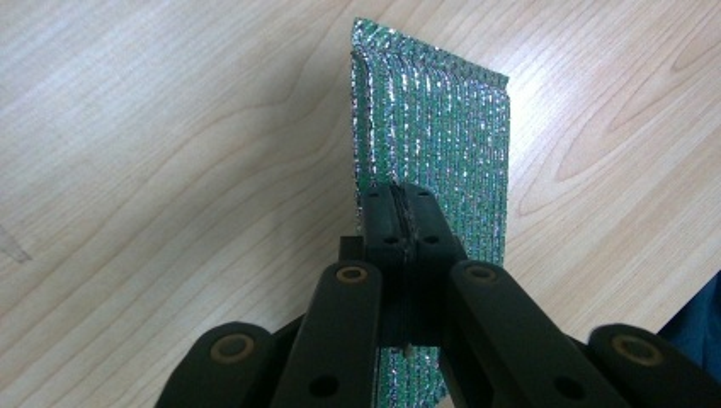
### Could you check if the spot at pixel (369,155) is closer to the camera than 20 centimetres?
Yes.

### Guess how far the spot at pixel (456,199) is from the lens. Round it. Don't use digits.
Sixteen centimetres.

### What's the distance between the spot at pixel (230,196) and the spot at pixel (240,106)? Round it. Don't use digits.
Four centimetres.

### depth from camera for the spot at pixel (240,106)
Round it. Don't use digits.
Fifteen centimetres.

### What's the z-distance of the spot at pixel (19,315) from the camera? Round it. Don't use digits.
Fifteen centimetres.

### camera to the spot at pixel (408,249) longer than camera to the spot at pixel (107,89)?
No.

